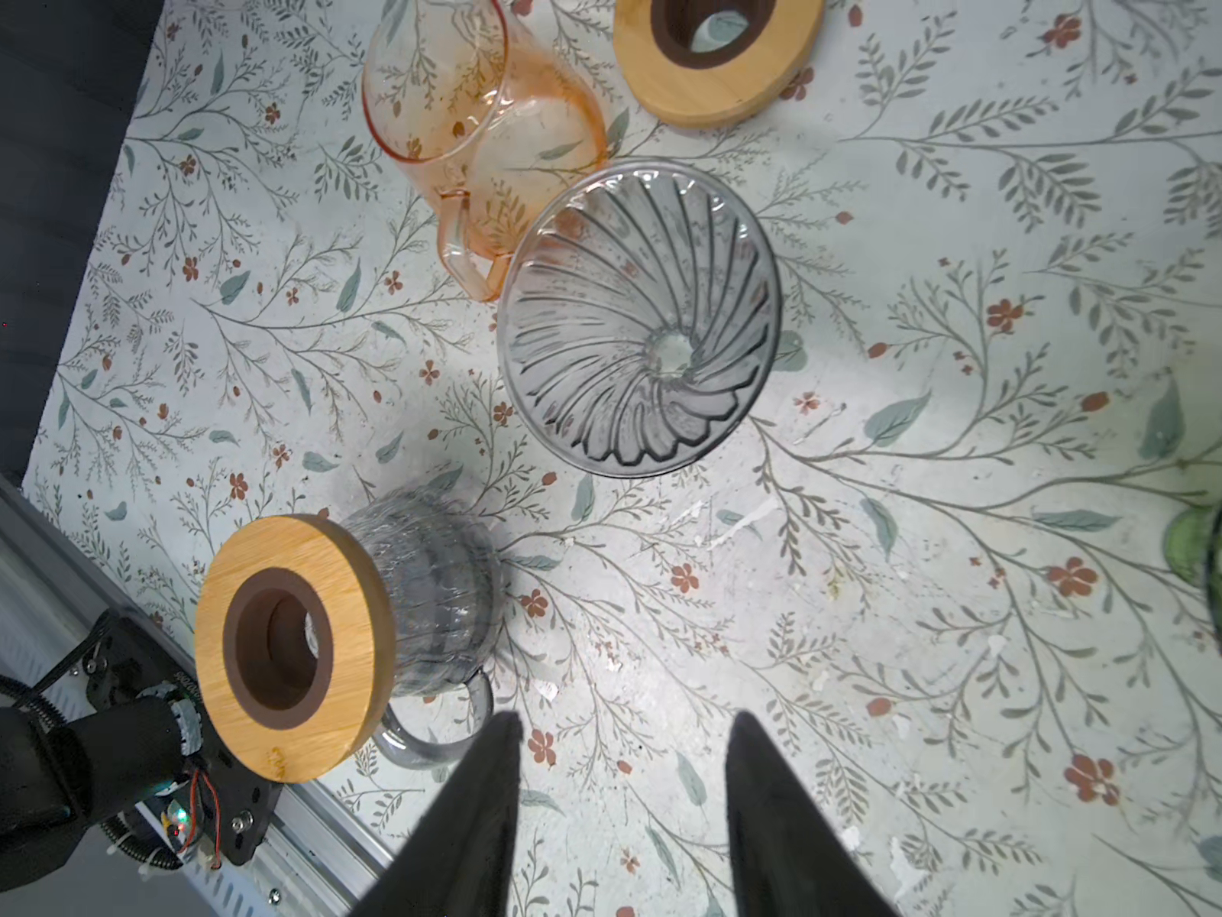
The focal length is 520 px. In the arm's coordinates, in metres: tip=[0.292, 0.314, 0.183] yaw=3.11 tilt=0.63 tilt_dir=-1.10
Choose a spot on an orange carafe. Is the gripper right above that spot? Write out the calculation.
Orange carafe: pixel (480, 134)
Where the gripper would land: (733, 581)
Offset right in the image ≈ -0.087 m
Offset up in the image ≈ 0.179 m
Image right, in the arm's axes = (cos(yaw), sin(yaw)) = (cos(3.11), sin(3.11)) = (-1.000, 0.032)
Image up, in the arm's axes = (-sin(yaw), cos(yaw)) = (-0.032, -1.000)
Move = offset right · image right + offset up · image up = -0.087 · (-1.000, 0.032) + 0.179 · (-0.032, -1.000) = (0.081, -0.182) m
New position = tip + move = (0.292, 0.314) + (0.081, -0.182) = (0.373, 0.132) m
Length of the move = √(0.081² + (-0.182)²) = 0.199 m
Lined up (within 0.02 m)? 0.199 ≥ 0.02, so no
